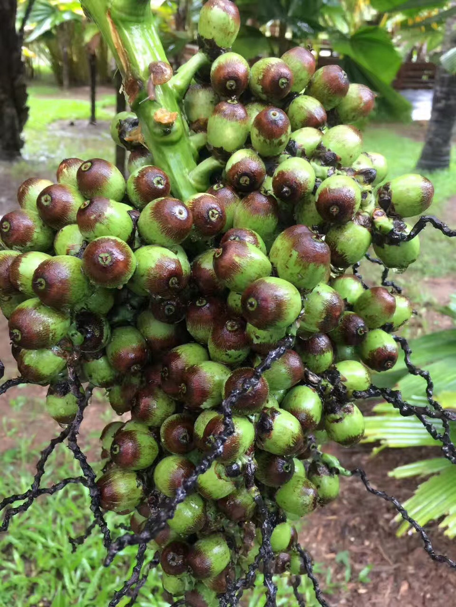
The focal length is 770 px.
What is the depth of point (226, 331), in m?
0.521
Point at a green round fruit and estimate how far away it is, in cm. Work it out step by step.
Position in the image: (345, 425)
Edges: (339, 443), (352, 402)
Size in pixels = sqrt((352 - 339)^2 + (443 - 402)^2) = 43 px
Real size ≈ 3.1 cm
Depth = focal length * real size / size in pixels = 770 * 3.1 / 43 = 55.5 cm
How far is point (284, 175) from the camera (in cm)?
52.7
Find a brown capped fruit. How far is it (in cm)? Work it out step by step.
Position in the image: (108, 262)
Edges: (85, 248), (132, 275)
Size in pixels = sqrt((132 - 85)^2 + (275 - 248)^2) = 54 px
Real size ≈ 3.5 cm
Depth = focal length * real size / size in pixels = 770 * 3.5 / 54 = 49.9 cm
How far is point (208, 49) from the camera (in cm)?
59.0
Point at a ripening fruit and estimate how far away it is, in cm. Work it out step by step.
Position in the image: (301, 257)
Edges: (280, 233), (322, 281)
Size in pixels = sqrt((322 - 280)^2 + (281 - 233)^2) = 64 px
Real size ≈ 4.2 cm
Depth = focal length * real size / size in pixels = 770 * 4.2 / 64 = 50.5 cm
